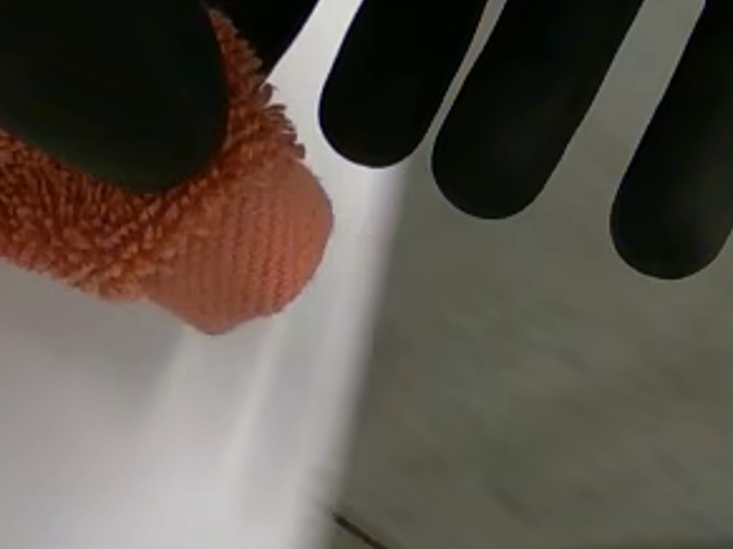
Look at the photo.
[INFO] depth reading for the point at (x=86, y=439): 0.171 meters
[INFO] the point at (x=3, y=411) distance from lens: 0.161 meters
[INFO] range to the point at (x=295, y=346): 0.223 meters
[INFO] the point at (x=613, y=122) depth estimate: 0.787 meters
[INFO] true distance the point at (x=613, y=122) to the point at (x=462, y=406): 0.400 meters
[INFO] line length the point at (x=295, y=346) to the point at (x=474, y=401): 0.858 meters
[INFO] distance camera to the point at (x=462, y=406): 1.074 meters
